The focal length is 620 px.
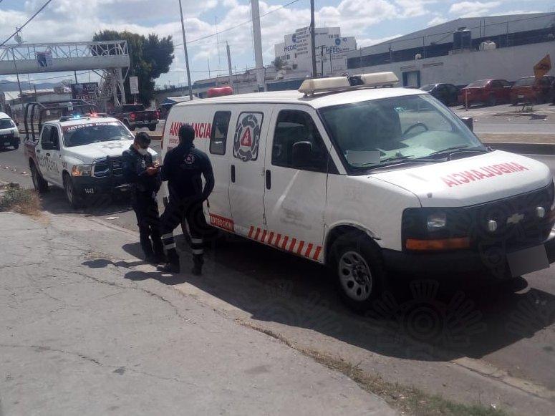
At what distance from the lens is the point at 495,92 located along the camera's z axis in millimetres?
37750

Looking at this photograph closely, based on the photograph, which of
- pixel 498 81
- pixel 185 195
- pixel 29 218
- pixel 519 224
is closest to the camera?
pixel 519 224

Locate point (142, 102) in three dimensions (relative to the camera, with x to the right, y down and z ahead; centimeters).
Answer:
(-1629, -1274, 7544)

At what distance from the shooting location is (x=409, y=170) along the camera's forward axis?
5.47 meters

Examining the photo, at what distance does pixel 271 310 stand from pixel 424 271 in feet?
5.74

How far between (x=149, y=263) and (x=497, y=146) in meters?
12.2

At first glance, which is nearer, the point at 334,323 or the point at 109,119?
the point at 334,323

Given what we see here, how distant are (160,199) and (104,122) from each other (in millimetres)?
2374

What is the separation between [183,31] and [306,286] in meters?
28.5

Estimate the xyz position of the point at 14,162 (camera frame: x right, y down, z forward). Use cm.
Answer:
(-1025, -176, 2433)

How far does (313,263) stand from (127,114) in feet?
104

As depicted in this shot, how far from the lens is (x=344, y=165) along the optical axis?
5.71 meters

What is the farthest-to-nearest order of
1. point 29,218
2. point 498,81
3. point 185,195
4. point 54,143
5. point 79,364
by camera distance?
point 498,81 → point 54,143 → point 29,218 → point 185,195 → point 79,364

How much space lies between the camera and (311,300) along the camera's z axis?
6.43m

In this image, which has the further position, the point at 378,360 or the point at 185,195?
the point at 185,195

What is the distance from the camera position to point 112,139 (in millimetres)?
13414

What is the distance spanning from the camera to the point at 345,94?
21.3 feet

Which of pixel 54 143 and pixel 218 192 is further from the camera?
pixel 54 143

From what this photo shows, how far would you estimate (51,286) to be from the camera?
6.40m

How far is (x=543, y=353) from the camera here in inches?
190

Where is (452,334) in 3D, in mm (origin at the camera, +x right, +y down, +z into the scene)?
(1484, 1077, 5297)

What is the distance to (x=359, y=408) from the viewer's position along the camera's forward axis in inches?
148

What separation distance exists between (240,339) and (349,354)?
0.88m
